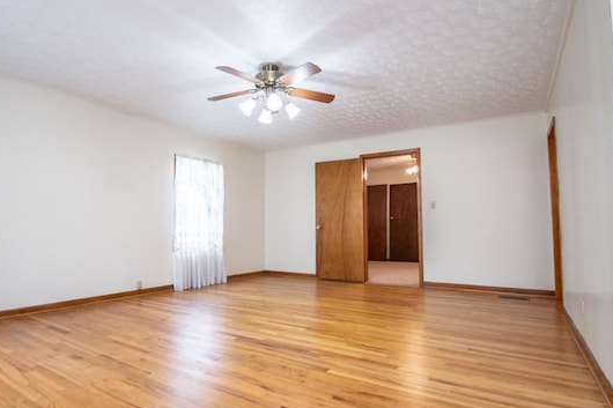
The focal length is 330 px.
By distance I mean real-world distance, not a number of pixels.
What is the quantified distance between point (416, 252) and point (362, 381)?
7.48 metres

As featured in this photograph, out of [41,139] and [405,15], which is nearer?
[405,15]

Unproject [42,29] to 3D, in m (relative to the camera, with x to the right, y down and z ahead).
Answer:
(-2.16, -1.42, 2.61)

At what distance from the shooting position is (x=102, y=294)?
416 cm

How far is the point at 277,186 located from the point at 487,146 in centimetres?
387

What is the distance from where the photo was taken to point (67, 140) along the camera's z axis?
3916mm

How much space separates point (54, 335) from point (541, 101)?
6.01m

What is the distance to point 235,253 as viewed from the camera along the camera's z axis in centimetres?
632

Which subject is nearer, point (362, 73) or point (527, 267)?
point (362, 73)

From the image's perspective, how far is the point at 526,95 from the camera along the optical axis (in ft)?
14.0

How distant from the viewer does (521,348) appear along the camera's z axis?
265cm

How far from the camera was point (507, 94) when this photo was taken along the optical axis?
4.22 m

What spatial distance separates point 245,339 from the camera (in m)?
2.78

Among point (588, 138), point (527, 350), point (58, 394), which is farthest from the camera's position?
point (527, 350)

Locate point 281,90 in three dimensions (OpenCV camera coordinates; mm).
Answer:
(-265, -1158, 3411)

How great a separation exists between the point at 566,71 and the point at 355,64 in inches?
69.5

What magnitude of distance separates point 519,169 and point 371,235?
522cm

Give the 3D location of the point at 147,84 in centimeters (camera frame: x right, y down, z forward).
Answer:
(-182, -135, 371)

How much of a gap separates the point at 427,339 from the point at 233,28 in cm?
301

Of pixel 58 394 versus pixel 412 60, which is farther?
pixel 412 60

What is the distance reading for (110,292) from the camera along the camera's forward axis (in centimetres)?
425

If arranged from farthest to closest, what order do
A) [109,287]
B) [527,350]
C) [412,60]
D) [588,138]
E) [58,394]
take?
[109,287]
[412,60]
[527,350]
[588,138]
[58,394]

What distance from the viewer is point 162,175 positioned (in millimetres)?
5005
